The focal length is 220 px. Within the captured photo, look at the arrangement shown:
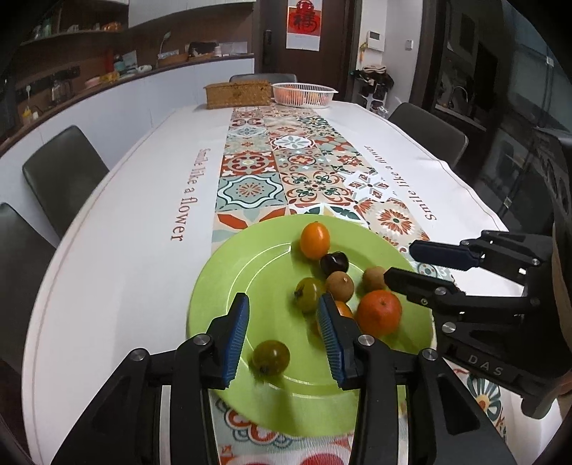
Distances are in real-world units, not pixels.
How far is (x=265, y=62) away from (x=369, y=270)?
7.386 feet

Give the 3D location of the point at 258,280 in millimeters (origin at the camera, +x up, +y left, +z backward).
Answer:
(-36, 24, -207)

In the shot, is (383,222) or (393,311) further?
(383,222)

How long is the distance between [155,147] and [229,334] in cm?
56.0

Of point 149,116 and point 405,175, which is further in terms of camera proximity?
point 149,116

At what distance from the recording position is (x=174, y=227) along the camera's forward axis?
0.26m

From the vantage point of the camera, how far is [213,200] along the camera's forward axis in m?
0.30

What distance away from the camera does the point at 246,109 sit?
0.68 metres

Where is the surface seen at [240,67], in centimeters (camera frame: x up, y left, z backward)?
(135.5, 33.4, -127.0)

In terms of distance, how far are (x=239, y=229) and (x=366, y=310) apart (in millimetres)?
171

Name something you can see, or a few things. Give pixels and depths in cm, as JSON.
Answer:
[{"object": "white basket", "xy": [304, 94], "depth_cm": 68.1}, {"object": "white tablecloth", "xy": [143, 200], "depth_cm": 30.3}, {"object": "orange tomato", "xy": [315, 240], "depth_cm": 20.9}, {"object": "green plate", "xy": [229, 283], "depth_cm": 19.4}, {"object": "dark cherry", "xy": [333, 263], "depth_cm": 19.9}, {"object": "woven box", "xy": [238, 94], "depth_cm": 68.7}]

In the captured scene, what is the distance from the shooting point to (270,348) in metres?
0.14

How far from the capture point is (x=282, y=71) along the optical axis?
1670 mm

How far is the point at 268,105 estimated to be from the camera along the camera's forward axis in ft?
2.39

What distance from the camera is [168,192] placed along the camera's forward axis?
12.47 inches

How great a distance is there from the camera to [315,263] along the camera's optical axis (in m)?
0.22

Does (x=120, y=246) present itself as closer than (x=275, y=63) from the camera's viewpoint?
Yes

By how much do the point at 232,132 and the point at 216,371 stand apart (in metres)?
0.56
